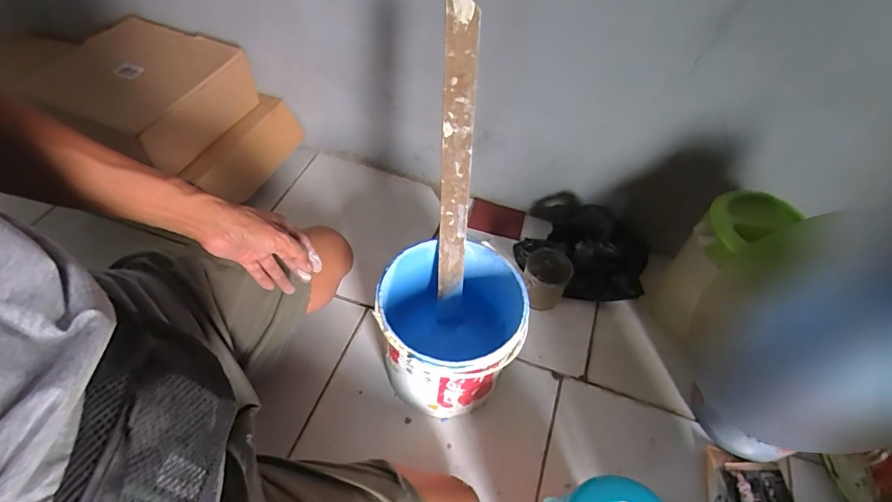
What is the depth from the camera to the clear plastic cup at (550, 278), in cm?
72.9
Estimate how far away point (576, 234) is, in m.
0.718
